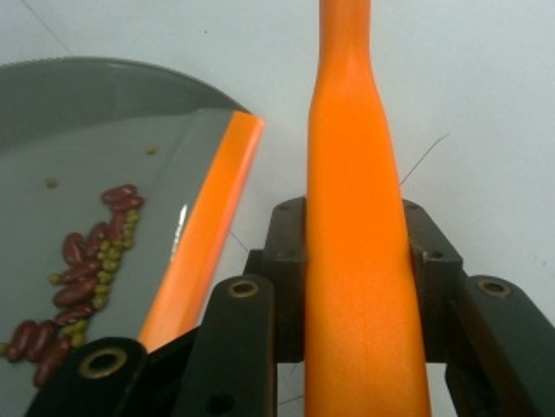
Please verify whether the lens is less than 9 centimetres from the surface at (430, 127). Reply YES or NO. NO
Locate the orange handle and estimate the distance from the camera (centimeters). (359, 226), 8.4 centimetres
